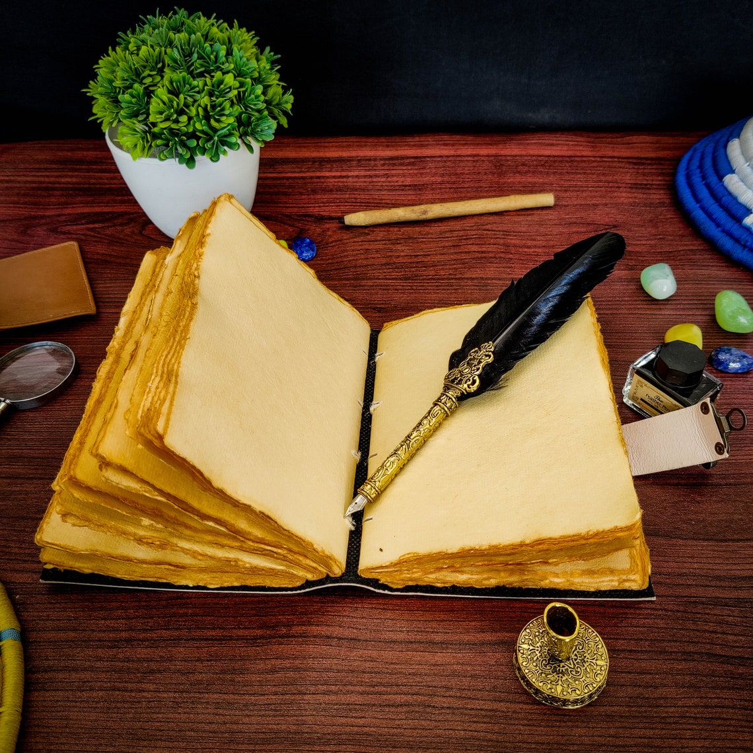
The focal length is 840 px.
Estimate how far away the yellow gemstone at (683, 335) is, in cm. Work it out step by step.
Edge pixels: (665, 333), (702, 341)
Physical size ≈ 2.3 cm
Size in pixels = sqrt((702 - 665)^2 + (341 - 333)^2) = 38 px
Distance = focal length * physical size / size in pixels = 840 * 2.3 / 38 = 50.8 cm
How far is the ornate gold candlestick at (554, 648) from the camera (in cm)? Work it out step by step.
Edge pixels: (526, 625), (597, 696)
Physical size ≈ 4.5 cm
Size in pixels = sqrt((597 - 526)^2 + (696 - 625)^2) = 100 px
Distance = focal length * physical size / size in pixels = 840 * 4.5 / 100 = 37.8 cm
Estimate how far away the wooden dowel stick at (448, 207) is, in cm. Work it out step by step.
Edge pixels: (343, 221), (553, 197)
Physical size ≈ 15.0 cm
Size in pixels = sqrt((553 - 343)^2 + (221 - 197)^2) = 211 px
Distance = focal length * physical size / size in pixels = 840 * 15.0 / 211 = 59.7 cm
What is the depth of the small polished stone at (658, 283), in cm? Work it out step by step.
Edge pixels: (640, 281), (676, 281)
Physical size ≈ 2.2 cm
Size in pixels = 676 - 640 = 36 px
Distance = focal length * physical size / size in pixels = 840 * 2.2 / 36 = 51.3 cm
